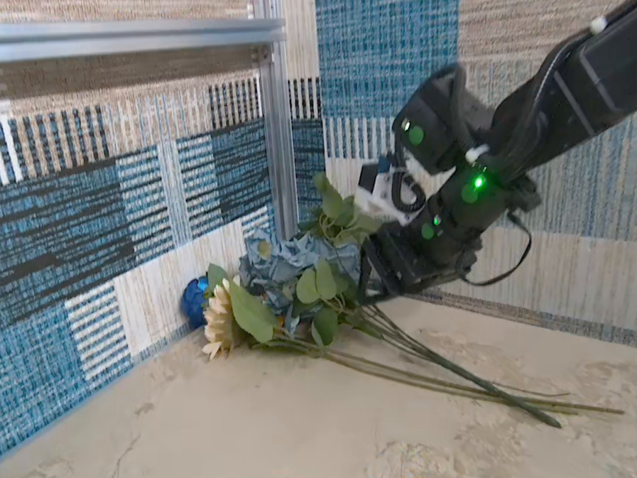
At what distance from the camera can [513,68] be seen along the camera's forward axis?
0.626m

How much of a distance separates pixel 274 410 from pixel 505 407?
9.51 inches

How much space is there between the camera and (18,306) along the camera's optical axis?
503 mm

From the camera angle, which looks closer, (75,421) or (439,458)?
(439,458)

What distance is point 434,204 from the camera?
0.481 meters

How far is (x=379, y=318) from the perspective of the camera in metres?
0.620

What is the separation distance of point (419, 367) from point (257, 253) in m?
0.253

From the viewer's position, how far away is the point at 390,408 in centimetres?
51.4

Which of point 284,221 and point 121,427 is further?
point 284,221

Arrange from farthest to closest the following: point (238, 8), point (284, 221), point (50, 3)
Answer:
1. point (284, 221)
2. point (238, 8)
3. point (50, 3)

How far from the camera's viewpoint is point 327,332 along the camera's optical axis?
1.962ft

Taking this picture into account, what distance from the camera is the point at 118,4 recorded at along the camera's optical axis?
1.838 feet

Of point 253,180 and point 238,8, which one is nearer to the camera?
point 238,8

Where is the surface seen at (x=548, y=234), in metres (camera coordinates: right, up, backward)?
(0.298, 0.006, -0.665)

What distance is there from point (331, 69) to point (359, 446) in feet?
1.718

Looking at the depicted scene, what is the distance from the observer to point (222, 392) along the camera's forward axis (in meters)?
0.550

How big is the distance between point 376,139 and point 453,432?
0.424 metres

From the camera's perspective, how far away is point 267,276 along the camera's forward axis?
615 millimetres

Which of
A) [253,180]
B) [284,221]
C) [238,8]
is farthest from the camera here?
[284,221]

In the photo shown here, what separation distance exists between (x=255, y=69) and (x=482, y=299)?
1.615ft

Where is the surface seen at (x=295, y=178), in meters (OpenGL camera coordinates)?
(-0.047, 0.101, -0.861)

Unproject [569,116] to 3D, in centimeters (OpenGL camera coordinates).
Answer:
(17.8, 8.3, -36.9)

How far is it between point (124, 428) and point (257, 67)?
555 mm
